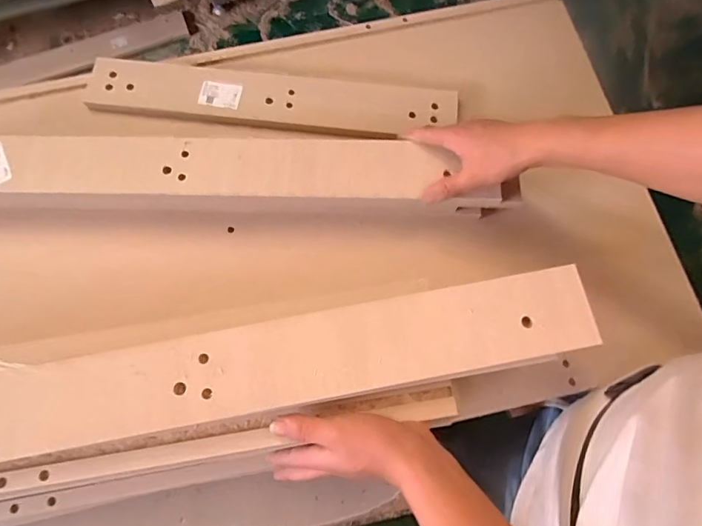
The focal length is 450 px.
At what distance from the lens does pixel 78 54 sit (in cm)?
153.5

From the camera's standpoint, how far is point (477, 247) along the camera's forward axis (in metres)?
0.62

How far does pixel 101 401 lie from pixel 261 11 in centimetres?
168.8

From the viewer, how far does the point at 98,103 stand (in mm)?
642

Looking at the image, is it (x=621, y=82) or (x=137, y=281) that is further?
(x=621, y=82)

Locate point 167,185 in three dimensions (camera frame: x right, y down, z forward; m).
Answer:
(-0.226, -0.096, 0.544)

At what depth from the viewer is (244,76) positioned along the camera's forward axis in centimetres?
64.7

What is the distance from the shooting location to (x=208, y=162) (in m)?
0.55

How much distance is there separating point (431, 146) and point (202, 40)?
1.49 metres

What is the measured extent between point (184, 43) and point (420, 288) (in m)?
1.54

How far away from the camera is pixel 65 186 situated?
21.32 inches

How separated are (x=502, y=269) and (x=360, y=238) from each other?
199 millimetres

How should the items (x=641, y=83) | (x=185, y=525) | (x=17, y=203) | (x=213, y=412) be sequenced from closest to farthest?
1. (x=213, y=412)
2. (x=185, y=525)
3. (x=17, y=203)
4. (x=641, y=83)

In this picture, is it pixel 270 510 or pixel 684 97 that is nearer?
pixel 270 510

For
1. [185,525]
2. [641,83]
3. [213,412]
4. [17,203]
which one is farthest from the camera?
[641,83]

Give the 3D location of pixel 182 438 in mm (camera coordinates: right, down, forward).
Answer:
(-163, 171, 436)

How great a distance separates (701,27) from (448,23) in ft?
4.98

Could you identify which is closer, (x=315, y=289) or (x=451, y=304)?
(x=451, y=304)

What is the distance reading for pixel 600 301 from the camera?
59.4cm

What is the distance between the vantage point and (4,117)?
2.132ft

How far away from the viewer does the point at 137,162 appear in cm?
54.8

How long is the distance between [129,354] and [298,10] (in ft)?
5.32

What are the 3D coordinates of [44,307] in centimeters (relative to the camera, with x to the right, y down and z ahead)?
(-40.0, 5.8, 57.6)
